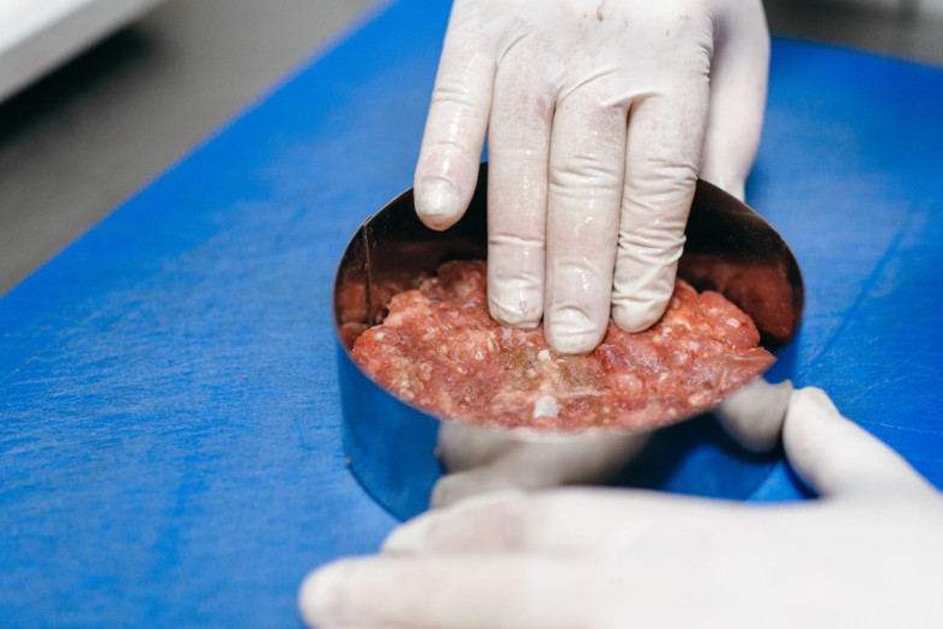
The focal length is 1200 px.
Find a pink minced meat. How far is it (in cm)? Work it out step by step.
Pixel: (550, 381)
Edges: (351, 352), (772, 363)
Span in the image = sqrt((772 - 351)^2 + (363 - 352)^2) = 421 px
Real span: about 11.5 cm
Distance = focal length * real span / span in the image = 1200 * 11.5 / 421 = 32.8 cm
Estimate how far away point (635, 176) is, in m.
0.346
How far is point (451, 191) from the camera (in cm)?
33.4
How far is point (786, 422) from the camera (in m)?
0.312
